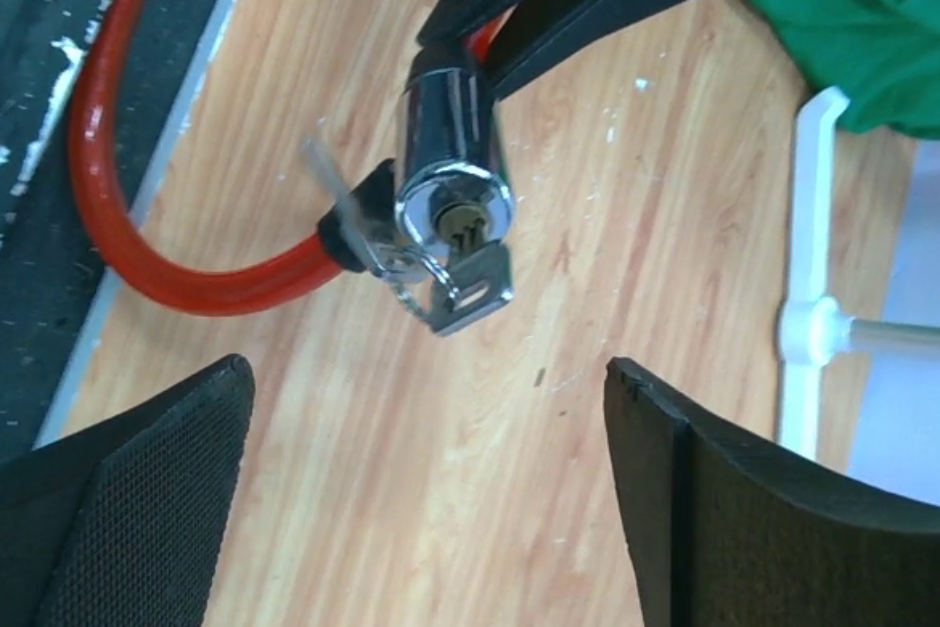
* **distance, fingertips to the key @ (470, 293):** 1.1 in
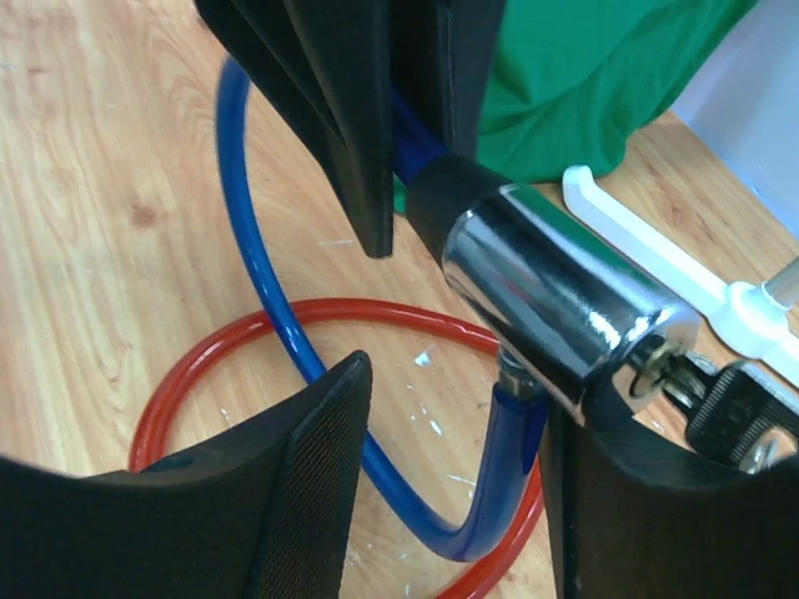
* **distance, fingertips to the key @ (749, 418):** 3.4 in
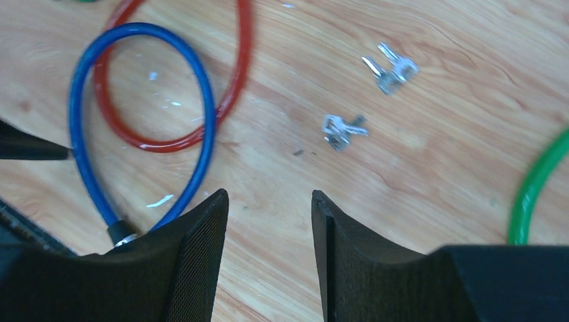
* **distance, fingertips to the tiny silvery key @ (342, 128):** 5.7 in
